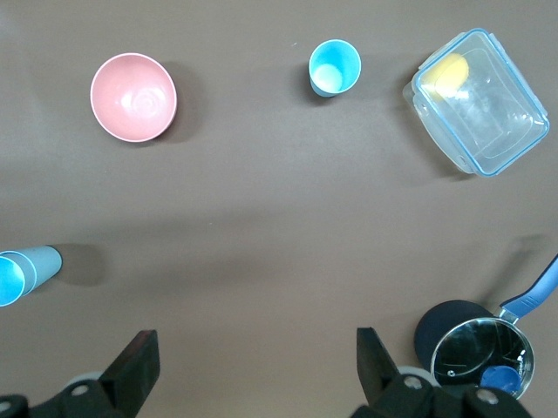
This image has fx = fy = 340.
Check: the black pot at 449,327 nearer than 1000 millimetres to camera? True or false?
true
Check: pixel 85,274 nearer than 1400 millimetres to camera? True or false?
true
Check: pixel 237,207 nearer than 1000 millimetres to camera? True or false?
true
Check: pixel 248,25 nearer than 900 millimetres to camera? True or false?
true
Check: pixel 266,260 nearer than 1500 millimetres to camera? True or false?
true
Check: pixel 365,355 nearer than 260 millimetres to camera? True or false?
true
